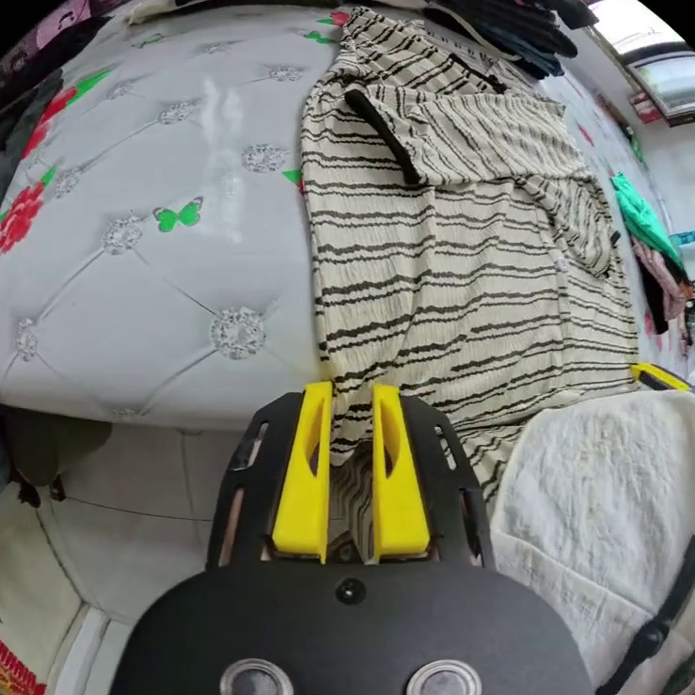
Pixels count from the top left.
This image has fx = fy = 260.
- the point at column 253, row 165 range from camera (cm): 16.3
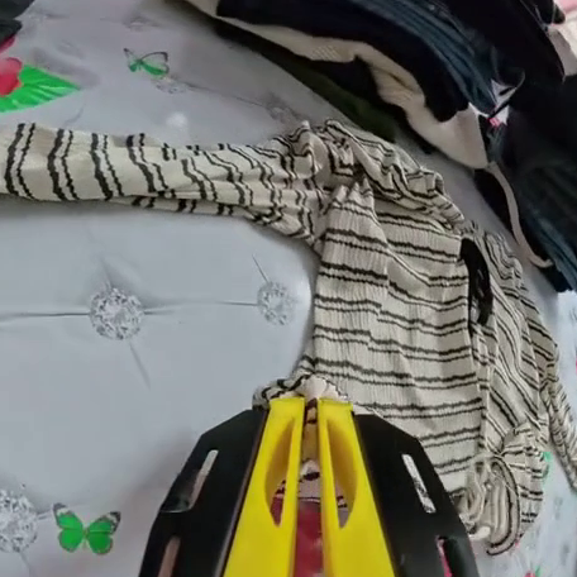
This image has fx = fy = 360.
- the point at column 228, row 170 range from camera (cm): 28.7
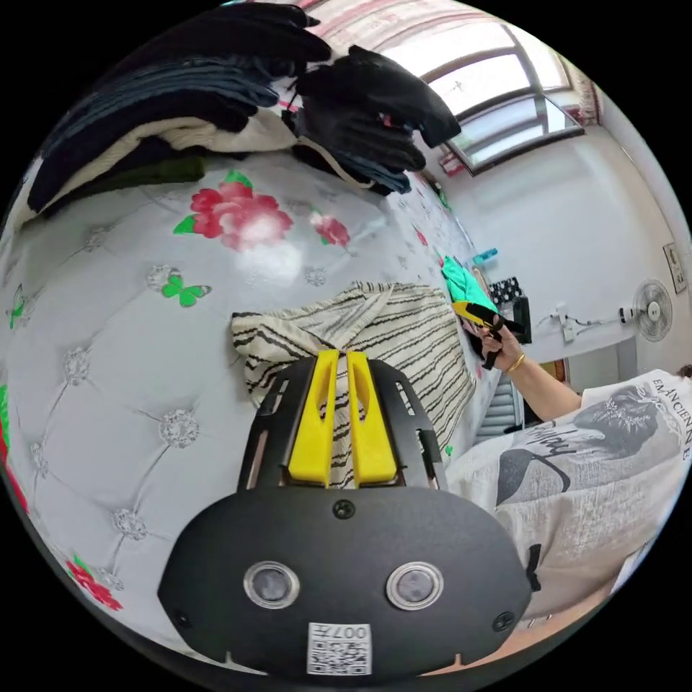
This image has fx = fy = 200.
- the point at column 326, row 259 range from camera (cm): 30.4
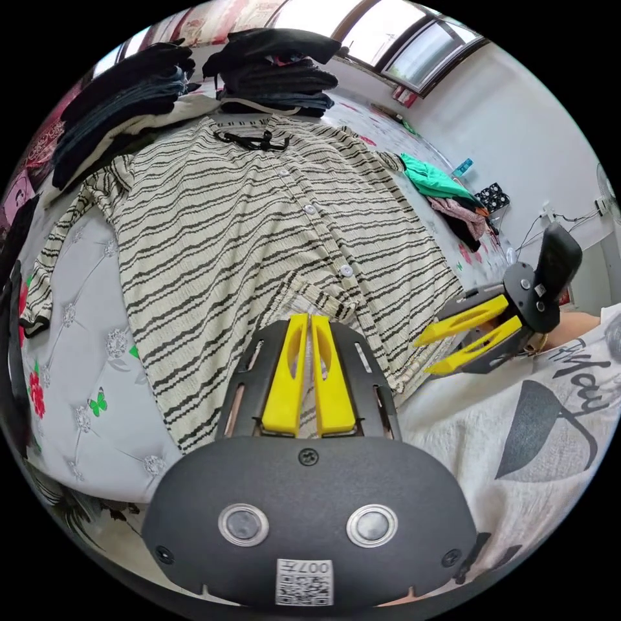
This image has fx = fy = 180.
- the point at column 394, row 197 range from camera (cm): 37.0
